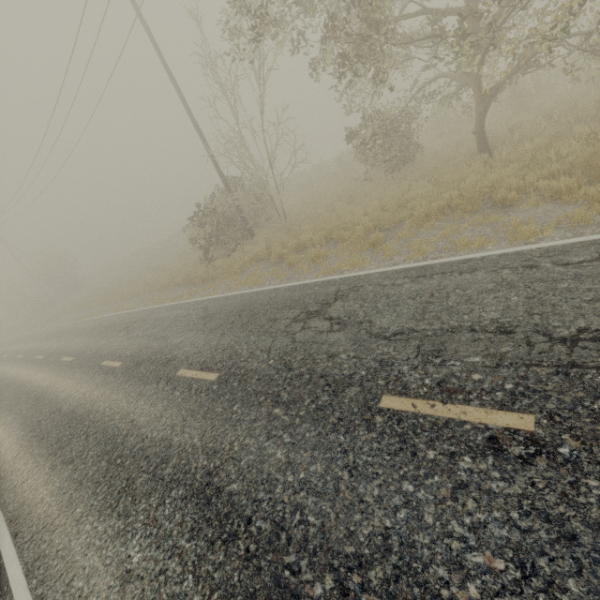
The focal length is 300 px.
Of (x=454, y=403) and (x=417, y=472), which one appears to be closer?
(x=417, y=472)

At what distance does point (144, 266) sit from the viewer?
30734 millimetres

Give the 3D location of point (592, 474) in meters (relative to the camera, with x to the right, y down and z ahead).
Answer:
(2.22, 1.33, 2.28)

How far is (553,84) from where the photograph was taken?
13.9 meters

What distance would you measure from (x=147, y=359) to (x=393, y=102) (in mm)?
12972

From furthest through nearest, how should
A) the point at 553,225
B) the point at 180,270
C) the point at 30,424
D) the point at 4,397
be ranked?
the point at 180,270
the point at 4,397
the point at 30,424
the point at 553,225

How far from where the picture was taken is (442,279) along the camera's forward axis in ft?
17.7

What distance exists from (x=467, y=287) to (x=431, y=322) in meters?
1.01

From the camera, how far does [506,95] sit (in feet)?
47.9

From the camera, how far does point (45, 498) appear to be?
5.32 metres

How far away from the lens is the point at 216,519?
3418 millimetres

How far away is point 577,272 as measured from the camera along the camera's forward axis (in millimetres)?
4102

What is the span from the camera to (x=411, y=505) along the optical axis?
8.70 ft

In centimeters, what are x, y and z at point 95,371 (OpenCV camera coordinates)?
(-660, 231, 966)

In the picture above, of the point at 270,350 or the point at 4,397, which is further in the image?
the point at 4,397

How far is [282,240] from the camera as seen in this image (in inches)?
534

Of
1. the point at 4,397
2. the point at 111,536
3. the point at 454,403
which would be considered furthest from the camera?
the point at 4,397

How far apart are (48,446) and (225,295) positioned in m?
6.00

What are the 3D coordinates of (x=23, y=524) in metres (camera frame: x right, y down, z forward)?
(-4.62, 3.76, 5.02)

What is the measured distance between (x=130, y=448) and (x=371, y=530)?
4.54 m

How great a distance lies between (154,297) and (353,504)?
15701 millimetres

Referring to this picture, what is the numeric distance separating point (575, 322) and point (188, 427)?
5594 millimetres

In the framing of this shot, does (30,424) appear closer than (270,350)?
No
